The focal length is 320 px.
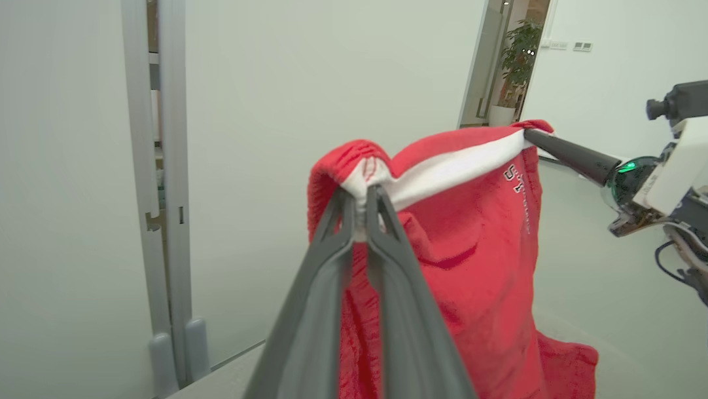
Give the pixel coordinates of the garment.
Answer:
[473, 259]

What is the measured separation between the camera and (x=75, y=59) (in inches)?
15.58

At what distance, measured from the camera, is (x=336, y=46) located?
688mm

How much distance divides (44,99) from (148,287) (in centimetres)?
35.2

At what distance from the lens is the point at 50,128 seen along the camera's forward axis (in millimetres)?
404

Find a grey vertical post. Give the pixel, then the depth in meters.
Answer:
(176, 168), 0.545 meters

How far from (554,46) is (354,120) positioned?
10.897 feet

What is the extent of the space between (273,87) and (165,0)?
22.6 centimetres

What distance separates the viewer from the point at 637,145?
110.06 inches

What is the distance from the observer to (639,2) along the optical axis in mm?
2539

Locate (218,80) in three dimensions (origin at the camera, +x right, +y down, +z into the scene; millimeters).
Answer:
(-236, -209, 539)

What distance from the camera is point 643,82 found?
2660 millimetres

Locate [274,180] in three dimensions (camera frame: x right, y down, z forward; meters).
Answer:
(-0.175, -0.042, 0.700)

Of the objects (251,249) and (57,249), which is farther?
(251,249)

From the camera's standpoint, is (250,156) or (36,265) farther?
(250,156)

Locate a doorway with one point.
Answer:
(513, 43)

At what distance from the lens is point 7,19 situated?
336mm

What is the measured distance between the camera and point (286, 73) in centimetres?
62.7

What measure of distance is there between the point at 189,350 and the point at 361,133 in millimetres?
642

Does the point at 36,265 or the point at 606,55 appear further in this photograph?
the point at 606,55
